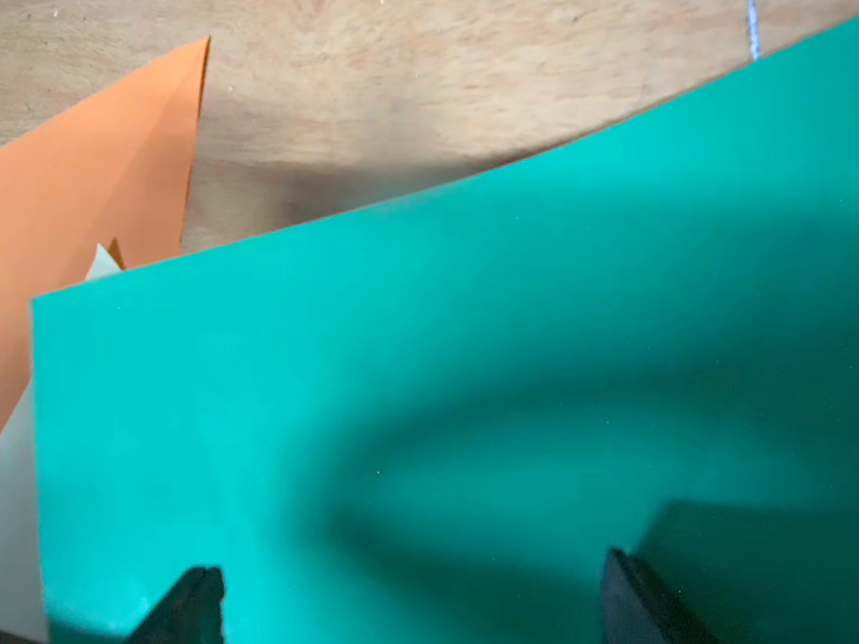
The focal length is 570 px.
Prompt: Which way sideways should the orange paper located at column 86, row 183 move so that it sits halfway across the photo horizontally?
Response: right

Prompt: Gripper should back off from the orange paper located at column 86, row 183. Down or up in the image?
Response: down

